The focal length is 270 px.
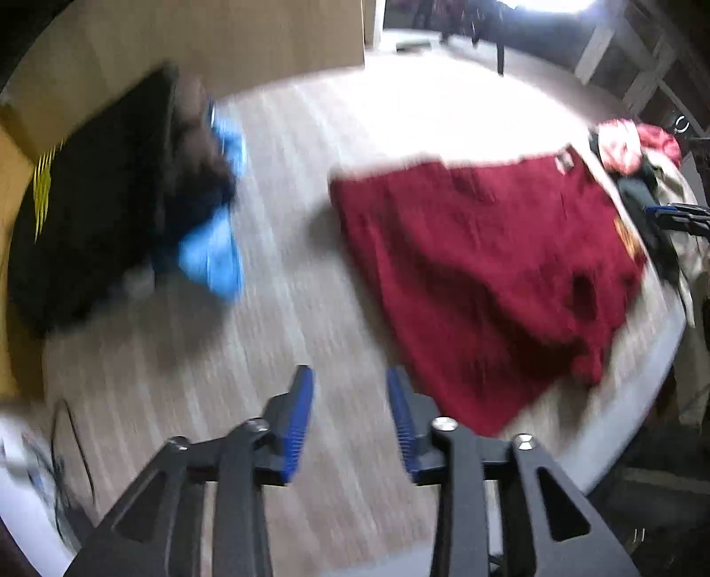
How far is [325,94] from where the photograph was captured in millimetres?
280

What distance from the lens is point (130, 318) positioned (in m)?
0.191

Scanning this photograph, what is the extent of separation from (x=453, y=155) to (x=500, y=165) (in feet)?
0.195

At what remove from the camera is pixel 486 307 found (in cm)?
20.0

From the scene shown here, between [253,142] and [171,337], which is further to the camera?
[253,142]

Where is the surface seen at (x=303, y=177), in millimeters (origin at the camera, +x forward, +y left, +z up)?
(235, 46, 114)

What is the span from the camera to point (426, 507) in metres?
0.158

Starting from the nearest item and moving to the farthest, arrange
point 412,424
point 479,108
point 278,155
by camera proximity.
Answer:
point 412,424, point 278,155, point 479,108

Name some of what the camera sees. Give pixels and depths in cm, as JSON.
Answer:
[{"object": "dark red garment", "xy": [479, 266], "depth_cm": 21.0}, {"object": "pale table", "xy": [289, 311], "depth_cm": 19.8}]

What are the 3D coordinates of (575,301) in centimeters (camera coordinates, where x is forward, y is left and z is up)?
(20.5, -21.9, -0.1)

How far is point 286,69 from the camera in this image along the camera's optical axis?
0.281m

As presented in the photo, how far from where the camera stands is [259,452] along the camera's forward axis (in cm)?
6.7

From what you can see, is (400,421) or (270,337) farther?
(270,337)

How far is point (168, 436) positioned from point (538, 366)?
12.23 inches

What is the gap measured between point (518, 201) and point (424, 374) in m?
0.202

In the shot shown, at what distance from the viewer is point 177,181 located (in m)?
0.141

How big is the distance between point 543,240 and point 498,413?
0.172 metres

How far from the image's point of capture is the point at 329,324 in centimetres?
19.6
